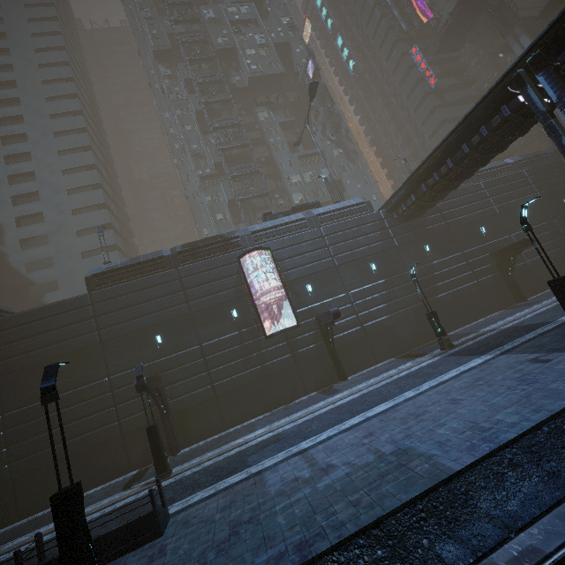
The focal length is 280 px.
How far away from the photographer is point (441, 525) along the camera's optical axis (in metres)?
5.58

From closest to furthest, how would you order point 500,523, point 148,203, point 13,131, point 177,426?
point 500,523 < point 177,426 < point 13,131 < point 148,203

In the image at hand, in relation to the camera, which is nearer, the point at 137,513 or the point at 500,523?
the point at 500,523

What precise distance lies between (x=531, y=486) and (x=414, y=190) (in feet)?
67.0

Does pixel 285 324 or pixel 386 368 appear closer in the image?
pixel 386 368

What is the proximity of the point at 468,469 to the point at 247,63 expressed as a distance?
52.9 m

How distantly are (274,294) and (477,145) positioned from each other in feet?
53.1

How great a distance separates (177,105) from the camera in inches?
1657

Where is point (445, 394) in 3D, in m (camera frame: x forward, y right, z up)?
(10.74, 6.19, -4.25)

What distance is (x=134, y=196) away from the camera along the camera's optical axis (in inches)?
2810

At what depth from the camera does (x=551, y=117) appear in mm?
13047

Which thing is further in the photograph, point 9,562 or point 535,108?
point 535,108

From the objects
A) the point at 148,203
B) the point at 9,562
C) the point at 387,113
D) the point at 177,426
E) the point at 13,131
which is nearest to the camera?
the point at 9,562

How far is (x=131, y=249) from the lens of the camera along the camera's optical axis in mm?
44688

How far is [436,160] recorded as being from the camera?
1906 centimetres

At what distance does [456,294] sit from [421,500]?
73.2ft

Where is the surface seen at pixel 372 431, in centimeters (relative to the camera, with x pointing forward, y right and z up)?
(991, 317, -522)

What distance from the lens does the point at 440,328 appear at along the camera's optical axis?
18141 mm

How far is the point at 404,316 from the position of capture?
75.4ft

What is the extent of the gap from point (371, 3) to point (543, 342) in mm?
67981

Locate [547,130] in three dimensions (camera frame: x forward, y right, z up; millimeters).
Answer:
(13266, 12457, 7151)

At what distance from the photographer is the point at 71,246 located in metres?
34.1

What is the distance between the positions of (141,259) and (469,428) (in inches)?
849
